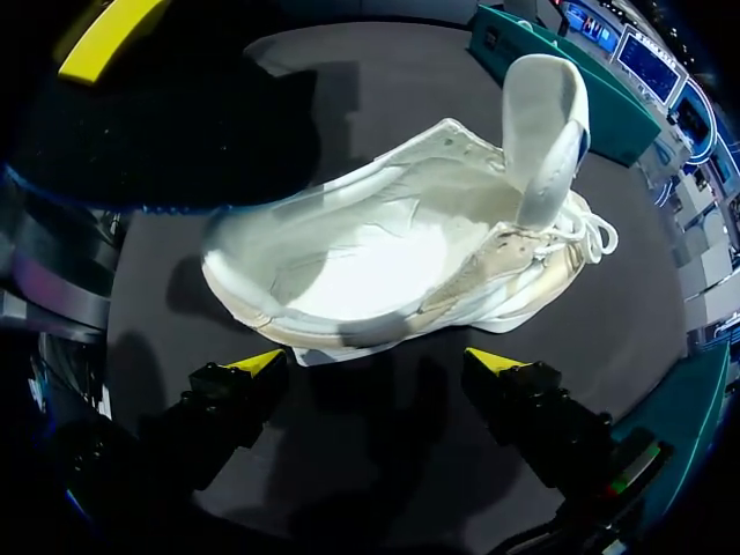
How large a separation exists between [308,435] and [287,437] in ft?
0.058

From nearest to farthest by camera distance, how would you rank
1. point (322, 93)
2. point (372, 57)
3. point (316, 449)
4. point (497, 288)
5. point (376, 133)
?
point (497, 288) → point (316, 449) → point (376, 133) → point (322, 93) → point (372, 57)

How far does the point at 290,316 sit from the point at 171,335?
0.189 meters

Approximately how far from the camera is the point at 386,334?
0.098 m

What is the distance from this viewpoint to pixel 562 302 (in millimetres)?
181

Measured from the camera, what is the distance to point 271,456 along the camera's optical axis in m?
0.139

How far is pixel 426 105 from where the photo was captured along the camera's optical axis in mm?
276

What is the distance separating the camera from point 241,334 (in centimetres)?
17.4

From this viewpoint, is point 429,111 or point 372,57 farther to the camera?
point 372,57

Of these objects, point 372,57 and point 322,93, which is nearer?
point 322,93

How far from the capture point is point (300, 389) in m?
0.162

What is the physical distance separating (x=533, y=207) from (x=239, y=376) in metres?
0.113

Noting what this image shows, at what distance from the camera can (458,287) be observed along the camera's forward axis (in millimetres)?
89

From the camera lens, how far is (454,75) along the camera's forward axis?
0.320 meters

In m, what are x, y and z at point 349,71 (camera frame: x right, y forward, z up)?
(-0.043, 0.319, 0.332)

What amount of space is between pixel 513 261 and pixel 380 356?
0.118 m

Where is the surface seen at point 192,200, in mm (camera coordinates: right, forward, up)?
(-47, 49, 17)

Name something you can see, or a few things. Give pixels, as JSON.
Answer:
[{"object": "shoe", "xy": [382, 261]}]
